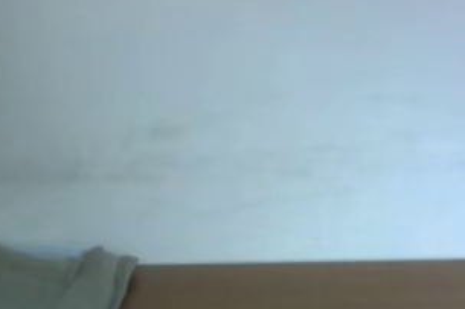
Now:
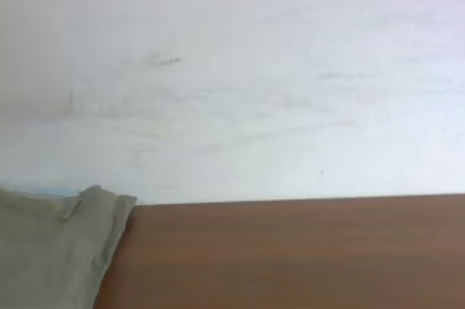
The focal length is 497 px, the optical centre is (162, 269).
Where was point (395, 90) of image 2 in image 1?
[388, 162]
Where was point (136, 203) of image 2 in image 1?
[137, 263]
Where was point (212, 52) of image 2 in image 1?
[213, 124]
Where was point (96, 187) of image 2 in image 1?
[99, 249]
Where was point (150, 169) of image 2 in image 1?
[152, 231]
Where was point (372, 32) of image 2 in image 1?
[365, 109]
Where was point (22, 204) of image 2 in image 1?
[27, 264]
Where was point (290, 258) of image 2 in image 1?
out of view
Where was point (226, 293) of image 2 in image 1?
out of view
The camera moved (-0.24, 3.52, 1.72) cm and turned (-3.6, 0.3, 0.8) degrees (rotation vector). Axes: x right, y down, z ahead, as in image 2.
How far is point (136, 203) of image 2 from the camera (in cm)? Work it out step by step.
Same point in image 1: (137, 263)
Lens distortion: small
Corrected for the turn = (137, 263) rotated by (3.6, -0.3, -0.8) degrees = (134, 232)
Shift in y = 232 - 203 = 29 px
Pixels from centre = 232 - 269 = -37 px
Depth = (focal length · move down - pixels from centre · move ahead) / shift = (497 · 3.52 - (-37) · 1.72) / 29 = (1749.44 - (-63.64)) / 29 = 1813.08 / 29 = 62.5 cm
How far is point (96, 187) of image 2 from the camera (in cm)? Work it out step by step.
Same point in image 1: (99, 249)
Lens distortion: small
Corrected for the turn = (99, 249) rotated by (3.6, -0.3, -0.8) degrees = (96, 218)
Shift in y = 218 - 187 = 31 px
Pixels from centre = 218 - 269 = -51 px
Depth = (focal length · move down - pixels from centre · move ahead) / shift = (497 · 3.52 - (-51) · 1.72) / 31 = (1749.44 - (-87.72)) / 31 = 1837.16 / 31 = 59.3 cm
